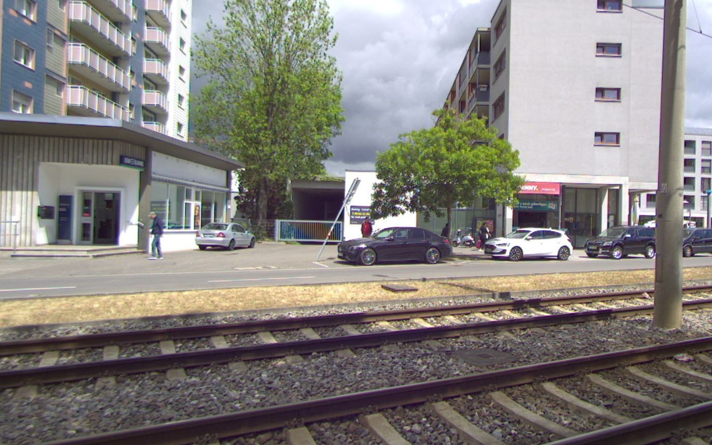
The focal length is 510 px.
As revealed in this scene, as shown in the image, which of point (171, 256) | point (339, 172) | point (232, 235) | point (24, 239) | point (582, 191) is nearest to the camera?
point (171, 256)

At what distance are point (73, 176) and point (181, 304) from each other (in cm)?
1674

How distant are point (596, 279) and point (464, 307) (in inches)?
181

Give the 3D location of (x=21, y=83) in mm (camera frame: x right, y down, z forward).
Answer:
(-19401, -7810, 31087)

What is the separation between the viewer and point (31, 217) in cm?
2024

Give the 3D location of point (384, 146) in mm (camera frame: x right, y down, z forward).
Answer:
(1287, -3202, 22104)

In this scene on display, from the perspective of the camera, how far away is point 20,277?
43.1ft

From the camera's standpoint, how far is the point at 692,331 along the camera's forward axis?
7104 mm

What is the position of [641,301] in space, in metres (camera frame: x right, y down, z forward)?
(5.39, 1.43, 9.18)

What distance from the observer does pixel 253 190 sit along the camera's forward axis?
43385mm

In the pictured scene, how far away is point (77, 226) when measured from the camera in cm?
2220

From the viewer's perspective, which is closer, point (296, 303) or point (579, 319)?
point (579, 319)

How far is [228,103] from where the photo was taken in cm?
3736

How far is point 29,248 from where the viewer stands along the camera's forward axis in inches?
735

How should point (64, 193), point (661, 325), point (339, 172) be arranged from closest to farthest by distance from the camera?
point (661, 325)
point (64, 193)
point (339, 172)

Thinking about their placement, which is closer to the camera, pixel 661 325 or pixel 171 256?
pixel 661 325

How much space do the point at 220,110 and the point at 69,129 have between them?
1349 centimetres

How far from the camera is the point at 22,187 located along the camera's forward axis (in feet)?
66.5

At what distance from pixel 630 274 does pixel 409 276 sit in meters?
6.21

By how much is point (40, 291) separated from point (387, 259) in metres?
11.8

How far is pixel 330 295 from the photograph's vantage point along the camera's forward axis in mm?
9390

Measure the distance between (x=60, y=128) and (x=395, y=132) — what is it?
13198mm

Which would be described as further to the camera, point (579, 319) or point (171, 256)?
point (171, 256)
